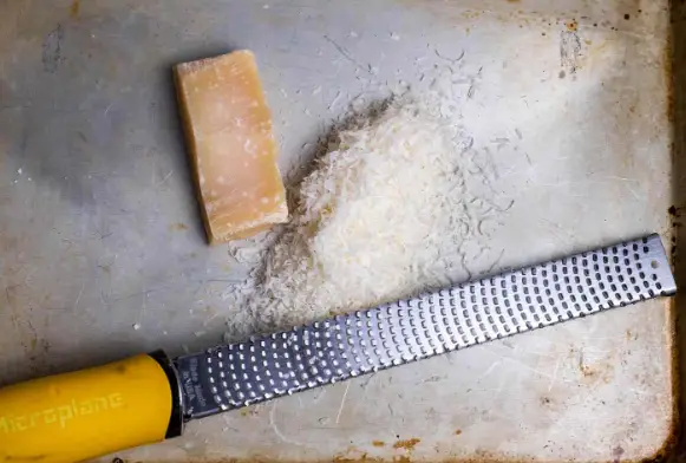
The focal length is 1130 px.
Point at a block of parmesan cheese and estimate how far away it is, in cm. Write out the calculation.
Position in the image: (230, 145)
Edge pixels: (214, 58), (249, 235)
Size in pixels = sqrt((249 - 214)**2 + (235 - 58)**2) = 180 px
Real size ~ 7.5 cm
Depth = focal length * real size / size in pixels = 1130 * 7.5 / 180 = 47.1 cm
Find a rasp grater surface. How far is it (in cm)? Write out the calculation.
Position in the image: (423, 327)
Edge pixels: (182, 387), (667, 263)
Size in pixels = sqrt((667 - 182)**2 + (387 - 263)**2) = 501 px
Real size ~ 20.7 cm
Depth = focal length * real size / size in pixels = 1130 * 20.7 / 501 = 46.7 cm
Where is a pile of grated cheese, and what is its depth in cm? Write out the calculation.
Position in the image: (370, 220)
Edge pixels: (237, 333), (466, 135)
Size in pixels = sqrt((466 - 237)**2 + (333 - 135)**2) = 303 px
Real size ~ 12.8 cm
Depth = focal length * real size / size in pixels = 1130 * 12.8 / 303 = 47.7 cm
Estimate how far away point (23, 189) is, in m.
0.486
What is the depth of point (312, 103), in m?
0.495
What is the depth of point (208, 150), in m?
0.469
